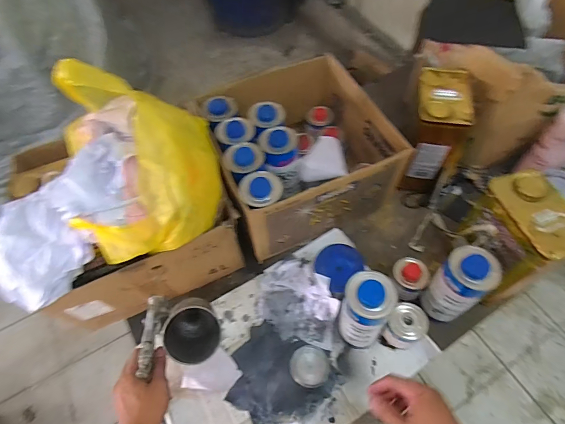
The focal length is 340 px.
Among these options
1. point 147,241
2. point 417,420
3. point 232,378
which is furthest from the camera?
point 232,378

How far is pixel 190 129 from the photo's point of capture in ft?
2.19

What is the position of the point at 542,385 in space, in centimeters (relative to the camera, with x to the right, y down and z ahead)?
(97.5, 65.2, 123.1)

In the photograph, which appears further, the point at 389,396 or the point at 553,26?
the point at 553,26

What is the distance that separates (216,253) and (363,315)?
0.31 metres

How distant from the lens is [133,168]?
52.9 centimetres

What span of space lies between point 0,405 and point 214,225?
1254 mm

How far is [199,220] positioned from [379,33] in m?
1.96

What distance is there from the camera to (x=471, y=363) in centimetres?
127.5

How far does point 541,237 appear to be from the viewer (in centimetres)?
53.9

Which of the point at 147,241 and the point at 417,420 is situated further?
the point at 147,241

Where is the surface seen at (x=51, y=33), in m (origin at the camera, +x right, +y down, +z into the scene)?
(-0.992, -0.761, 1.495)

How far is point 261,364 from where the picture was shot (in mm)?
667

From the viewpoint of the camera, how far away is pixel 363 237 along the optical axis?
0.83 metres

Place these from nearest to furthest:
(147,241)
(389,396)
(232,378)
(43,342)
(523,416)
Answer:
(389,396)
(147,241)
(232,378)
(523,416)
(43,342)

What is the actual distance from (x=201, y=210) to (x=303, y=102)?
19.89 inches

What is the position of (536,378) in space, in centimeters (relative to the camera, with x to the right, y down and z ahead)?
(96.5, 63.2, 124.9)

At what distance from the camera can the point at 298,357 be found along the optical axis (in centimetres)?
64.6

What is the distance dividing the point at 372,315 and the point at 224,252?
31.6 cm

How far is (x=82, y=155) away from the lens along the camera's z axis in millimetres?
547

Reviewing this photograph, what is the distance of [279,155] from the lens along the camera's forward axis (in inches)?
28.76

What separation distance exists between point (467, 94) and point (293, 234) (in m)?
0.48
